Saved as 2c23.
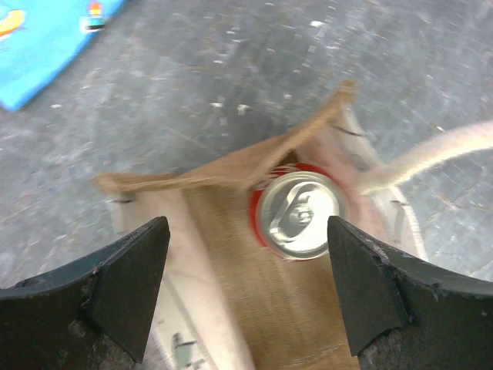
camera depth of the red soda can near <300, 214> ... 18.1 cm
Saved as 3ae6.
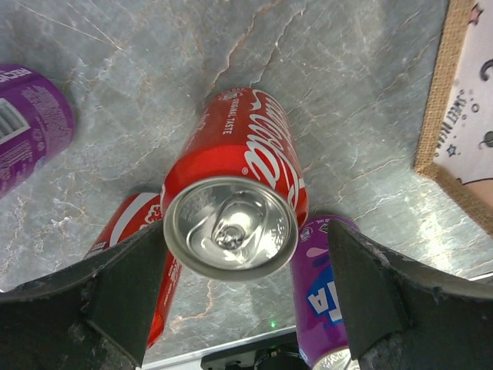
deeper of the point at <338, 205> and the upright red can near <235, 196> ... The point at <338, 205>
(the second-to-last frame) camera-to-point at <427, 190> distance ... 29.7 cm
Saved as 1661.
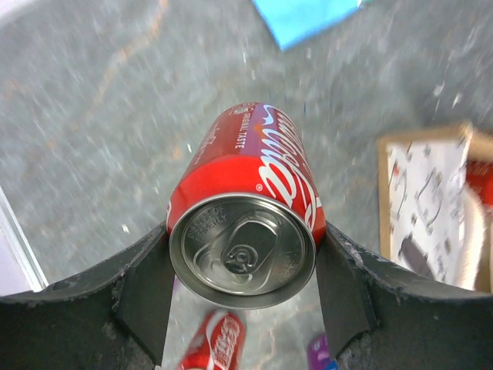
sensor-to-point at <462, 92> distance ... 35.0 cm
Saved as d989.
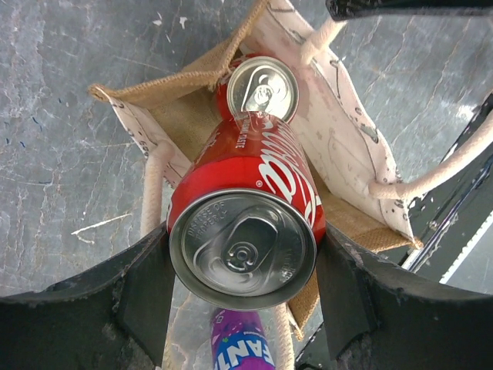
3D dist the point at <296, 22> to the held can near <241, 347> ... 29.0 cm
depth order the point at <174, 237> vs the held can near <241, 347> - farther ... The held can near <241, 347>
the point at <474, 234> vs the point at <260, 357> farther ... The point at <474, 234>
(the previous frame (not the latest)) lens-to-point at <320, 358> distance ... 34.9 cm
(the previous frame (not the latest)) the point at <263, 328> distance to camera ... 40.3 cm
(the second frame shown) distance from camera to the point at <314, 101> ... 20.4 cm
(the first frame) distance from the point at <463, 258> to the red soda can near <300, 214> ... 22.4 cm
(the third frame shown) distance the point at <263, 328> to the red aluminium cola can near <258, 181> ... 35.7 cm
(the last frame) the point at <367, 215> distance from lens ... 25.8 cm
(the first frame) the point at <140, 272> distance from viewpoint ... 11.3 cm
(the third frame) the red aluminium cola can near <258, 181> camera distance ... 10.4 cm
